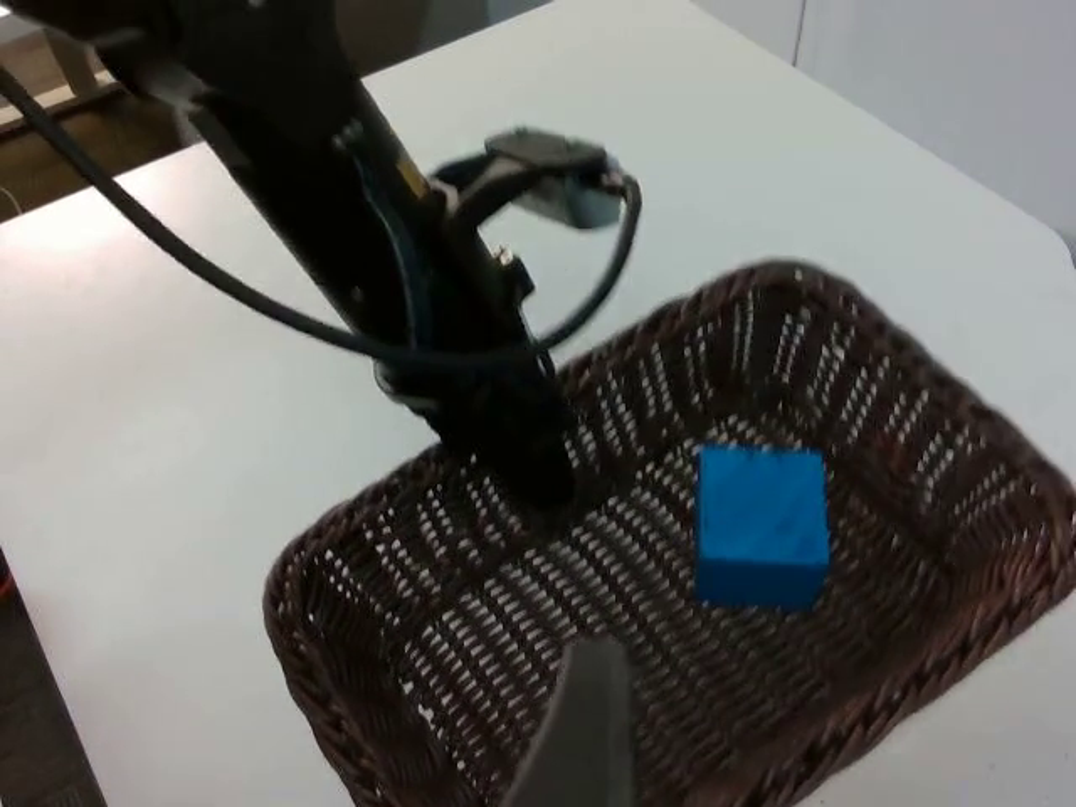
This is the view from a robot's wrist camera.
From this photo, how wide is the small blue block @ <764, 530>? 6.1 cm
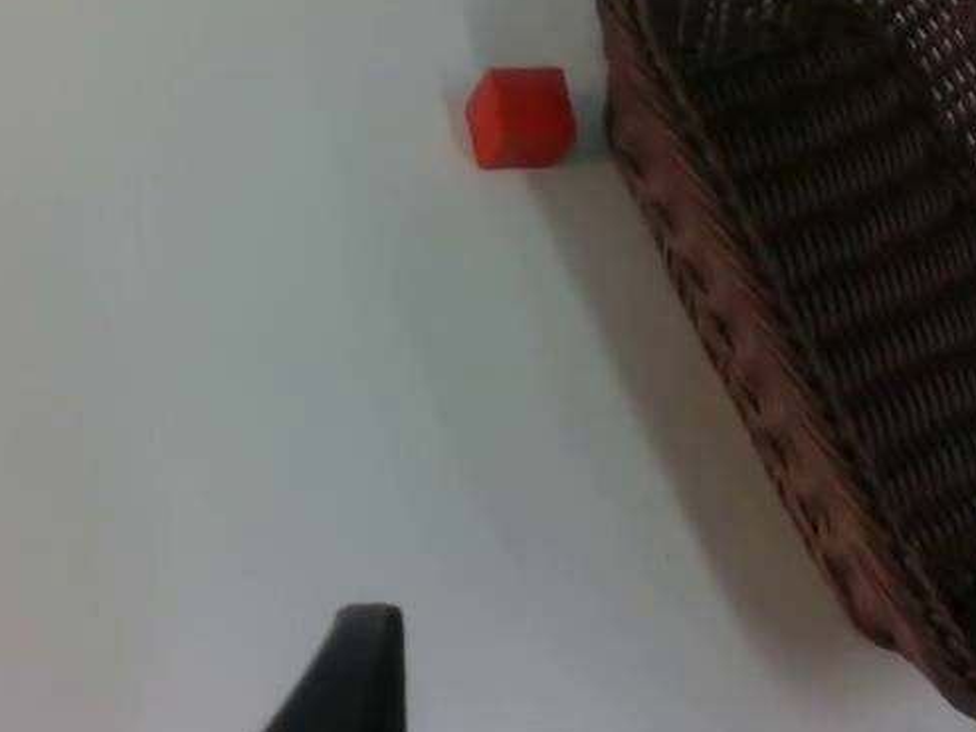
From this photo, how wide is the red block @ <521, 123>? 3.9 cm
